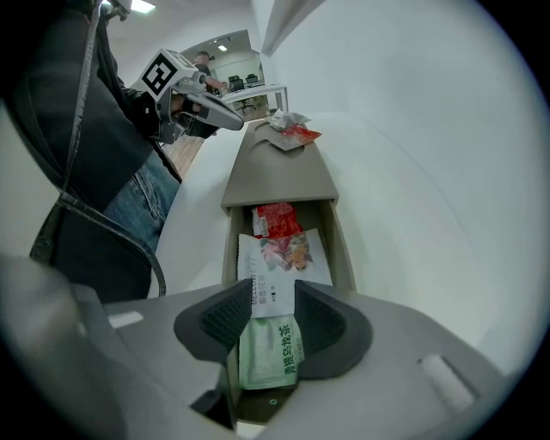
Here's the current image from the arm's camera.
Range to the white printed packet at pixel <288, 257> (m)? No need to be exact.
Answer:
0.13 metres
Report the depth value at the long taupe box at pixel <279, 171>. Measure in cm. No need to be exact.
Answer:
14 centimetres
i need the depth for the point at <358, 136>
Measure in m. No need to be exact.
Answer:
0.29 metres
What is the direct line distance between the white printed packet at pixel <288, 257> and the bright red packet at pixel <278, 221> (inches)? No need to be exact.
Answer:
2 inches
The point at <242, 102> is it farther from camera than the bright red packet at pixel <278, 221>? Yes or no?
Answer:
yes
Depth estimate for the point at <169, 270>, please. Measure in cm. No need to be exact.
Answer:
16 centimetres
